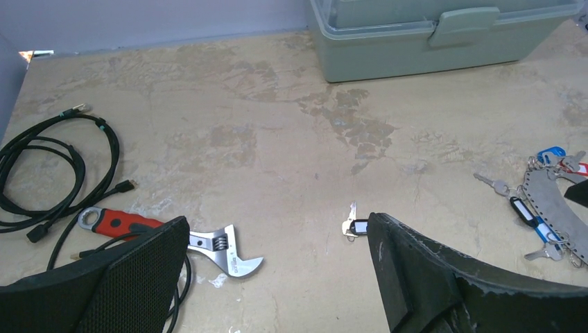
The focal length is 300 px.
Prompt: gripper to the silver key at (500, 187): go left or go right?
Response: right

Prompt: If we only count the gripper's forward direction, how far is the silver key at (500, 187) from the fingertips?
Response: 19.1cm

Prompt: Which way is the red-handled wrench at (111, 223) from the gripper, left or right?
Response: left

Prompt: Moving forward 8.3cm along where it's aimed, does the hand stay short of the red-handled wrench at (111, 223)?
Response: yes

